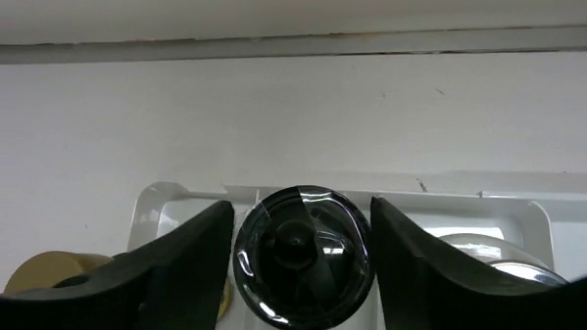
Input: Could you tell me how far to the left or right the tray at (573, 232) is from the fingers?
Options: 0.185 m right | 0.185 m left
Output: 0.185 m right
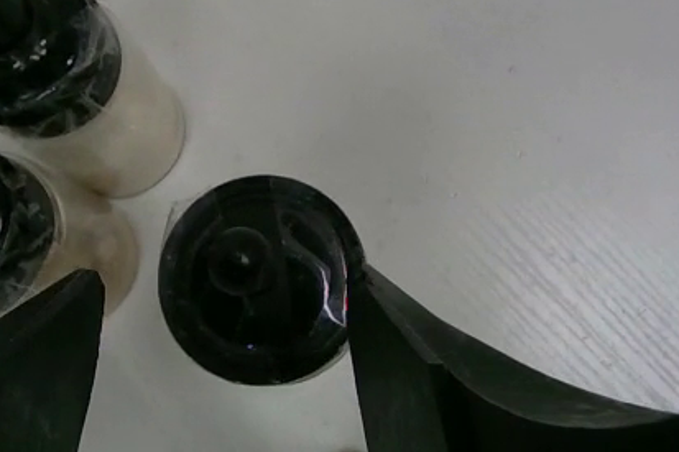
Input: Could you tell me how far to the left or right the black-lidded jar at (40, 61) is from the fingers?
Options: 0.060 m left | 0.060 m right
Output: 0.060 m left
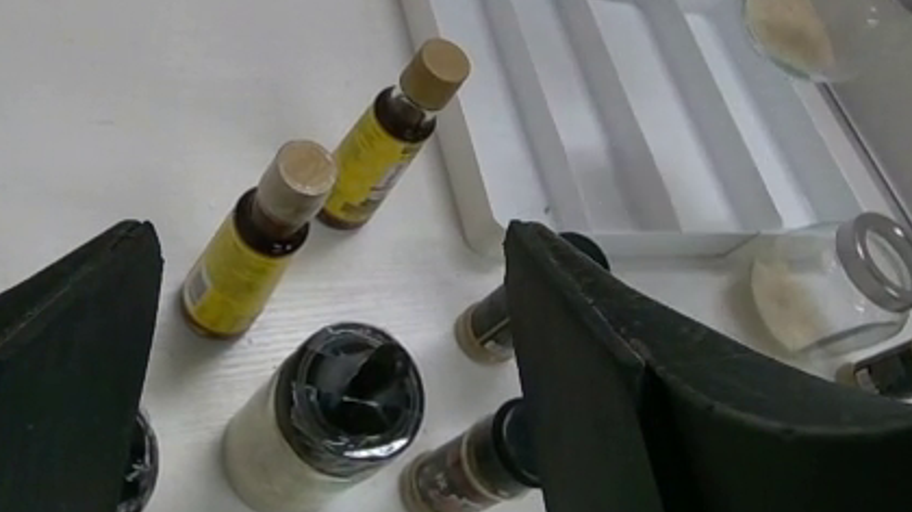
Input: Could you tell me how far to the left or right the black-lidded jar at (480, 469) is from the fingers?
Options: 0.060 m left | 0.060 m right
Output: 0.060 m right
